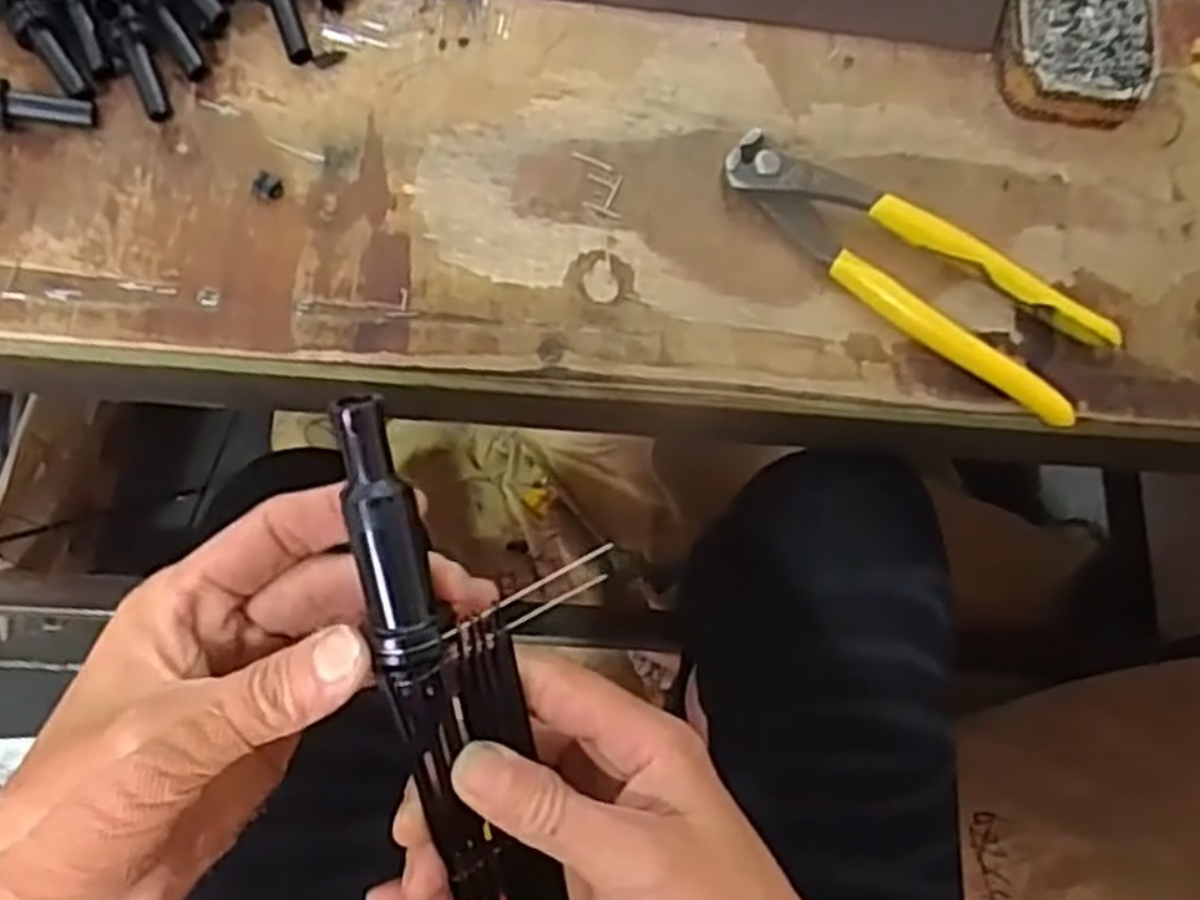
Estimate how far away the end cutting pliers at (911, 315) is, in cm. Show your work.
Edge pixels: (753, 129), (1107, 348)
Real span across the view ~ 16.5 cm
Span in the image = sqrt((1107 - 753)**2 + (348 - 129)**2) = 416 px
Focal length ~ 980 px
Depth = focal length * real span / span in the image = 980 * 16.5 / 416 = 38.9 cm
